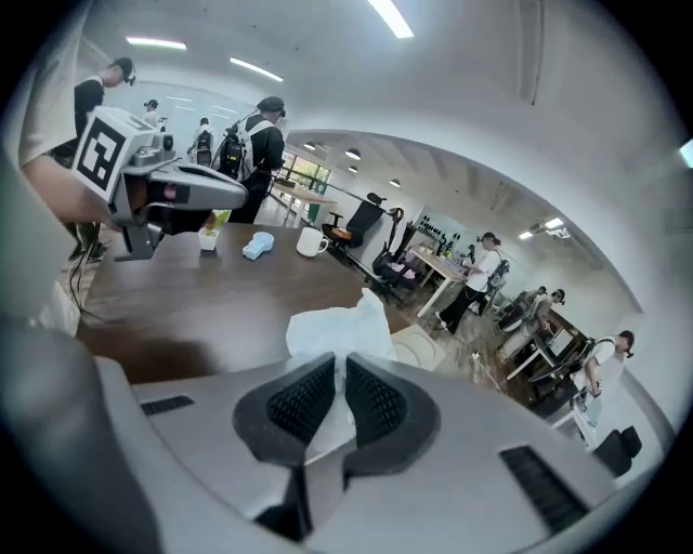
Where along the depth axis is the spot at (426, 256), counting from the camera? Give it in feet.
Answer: around 7.4 ft
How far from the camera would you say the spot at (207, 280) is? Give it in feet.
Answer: around 1.1 ft
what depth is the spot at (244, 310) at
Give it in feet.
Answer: around 1.0 ft
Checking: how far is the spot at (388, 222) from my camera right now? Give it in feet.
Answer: around 7.3 ft
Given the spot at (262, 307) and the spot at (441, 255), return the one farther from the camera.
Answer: the spot at (441, 255)
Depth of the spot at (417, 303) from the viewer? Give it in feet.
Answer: around 8.7 ft
